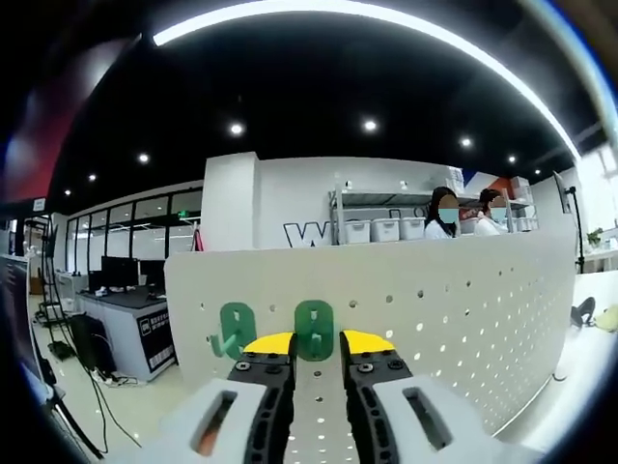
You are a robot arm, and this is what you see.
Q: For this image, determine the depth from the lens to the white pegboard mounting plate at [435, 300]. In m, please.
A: 0.13 m
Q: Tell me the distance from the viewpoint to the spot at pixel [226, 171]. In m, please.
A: 2.38 m
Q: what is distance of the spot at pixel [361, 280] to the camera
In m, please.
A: 0.13 m
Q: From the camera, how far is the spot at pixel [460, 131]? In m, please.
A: 2.32 m
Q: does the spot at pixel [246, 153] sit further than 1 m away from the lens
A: Yes
